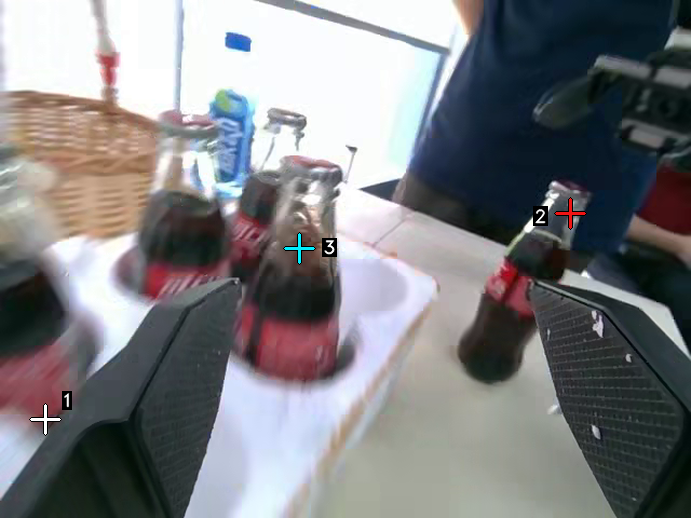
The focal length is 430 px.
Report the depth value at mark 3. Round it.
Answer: 19 cm
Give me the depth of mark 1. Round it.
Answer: 16 cm
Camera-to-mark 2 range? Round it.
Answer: 31 cm
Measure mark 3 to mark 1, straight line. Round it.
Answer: 12 cm
